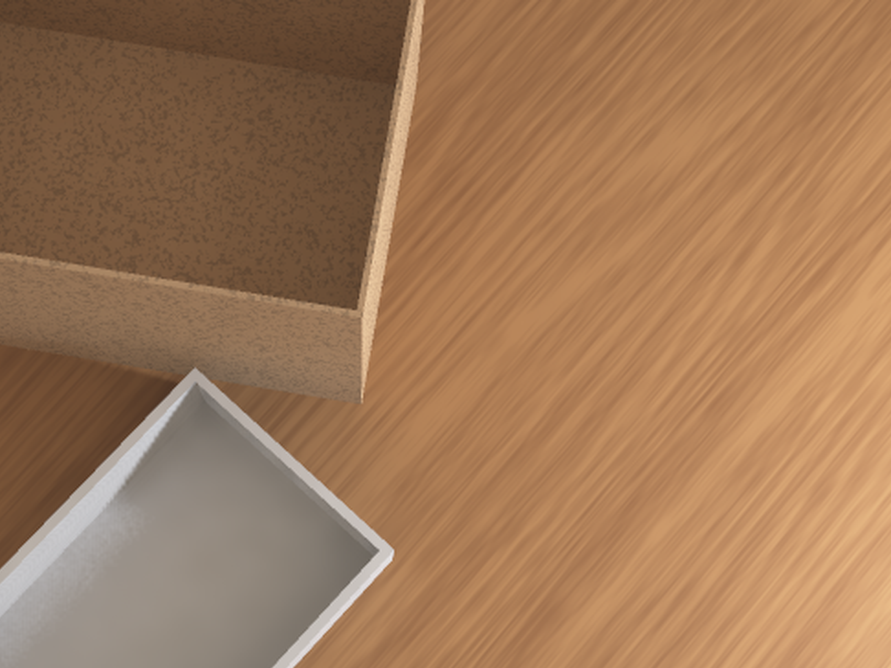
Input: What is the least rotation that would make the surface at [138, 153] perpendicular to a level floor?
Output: Around 90 deg.
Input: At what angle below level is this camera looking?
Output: Around 75 deg.
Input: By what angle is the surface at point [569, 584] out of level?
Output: Around 0 deg.
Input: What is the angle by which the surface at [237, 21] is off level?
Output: Around 90 deg.
